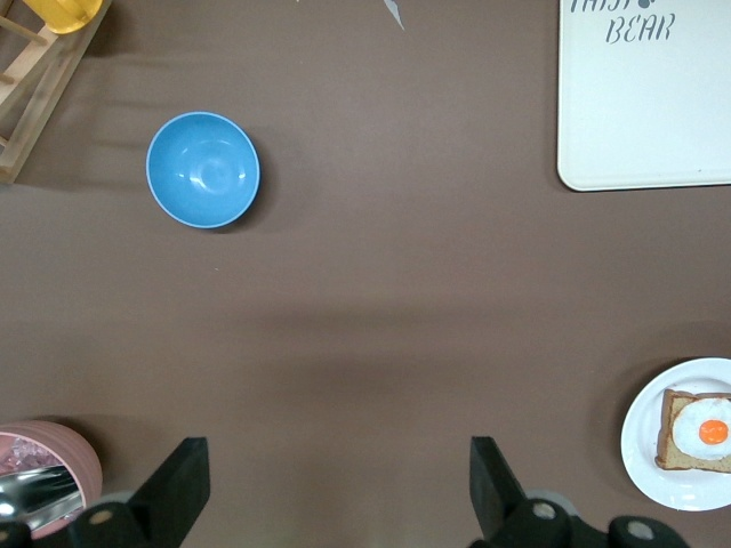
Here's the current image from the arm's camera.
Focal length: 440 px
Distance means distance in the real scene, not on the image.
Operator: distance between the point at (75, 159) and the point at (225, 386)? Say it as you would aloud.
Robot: Thirty-six centimetres
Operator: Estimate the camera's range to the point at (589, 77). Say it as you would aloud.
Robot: Fifty-five centimetres
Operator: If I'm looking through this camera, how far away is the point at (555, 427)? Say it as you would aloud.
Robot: Sixty-two centimetres
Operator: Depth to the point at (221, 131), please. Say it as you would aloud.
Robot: Fifty-four centimetres
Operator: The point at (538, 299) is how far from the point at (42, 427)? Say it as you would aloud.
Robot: Sixty-eight centimetres
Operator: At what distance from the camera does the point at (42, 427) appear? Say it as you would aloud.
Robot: Fifty-eight centimetres
